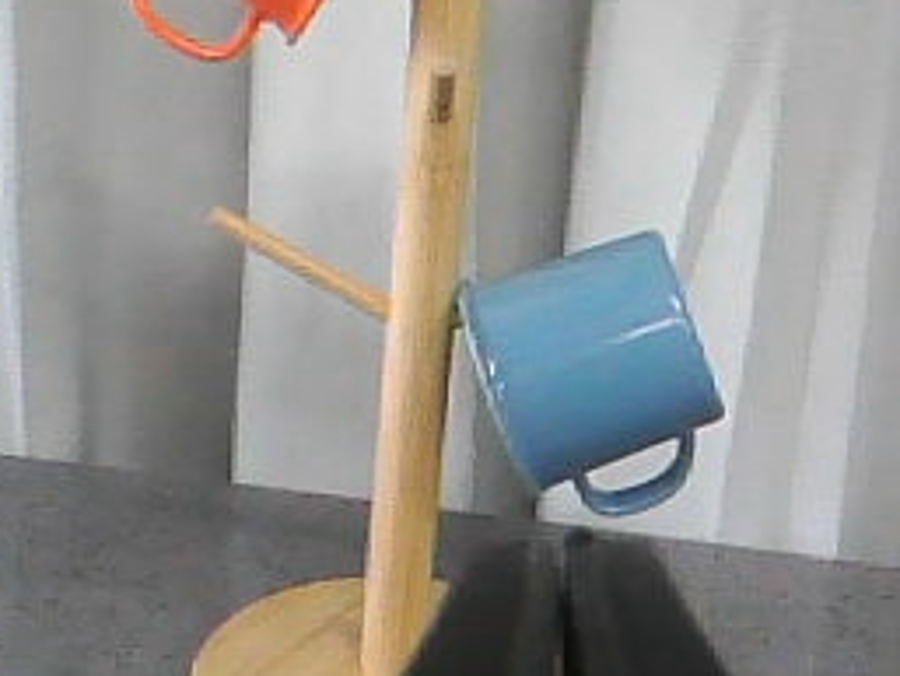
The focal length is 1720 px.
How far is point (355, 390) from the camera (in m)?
0.72
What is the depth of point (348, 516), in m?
0.71
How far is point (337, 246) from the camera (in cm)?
70.7
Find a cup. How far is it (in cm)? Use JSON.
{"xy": [590, 362], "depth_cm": 52.3}
